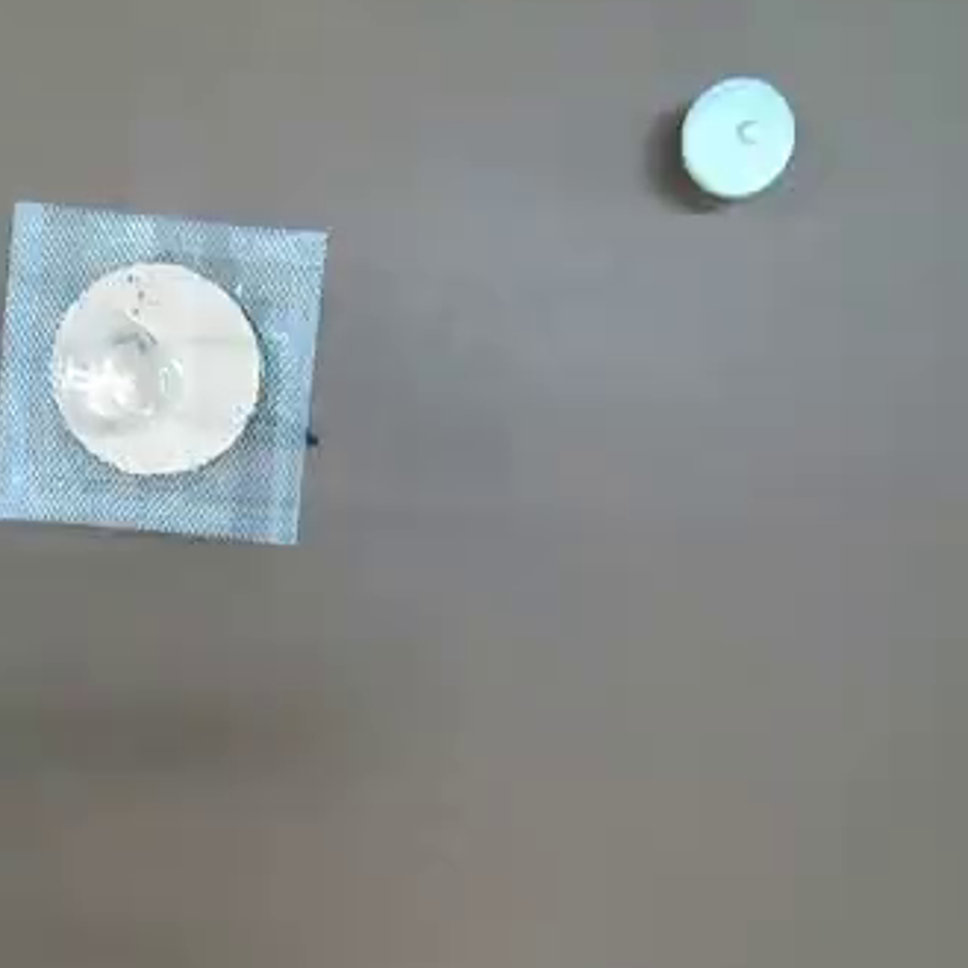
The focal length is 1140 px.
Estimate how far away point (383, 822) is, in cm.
61.8
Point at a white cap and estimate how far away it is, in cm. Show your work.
Location: (739, 127)
Endpoints: (738, 77), (738, 198)
Size in the image = 198 - 77 = 121 px
Actual size ≈ 5.3 cm
Depth = focal length · actual size / size in the image = 1140 · 5.3 / 121 = 49.9 cm
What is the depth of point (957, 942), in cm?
62.1
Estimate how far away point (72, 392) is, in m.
0.45
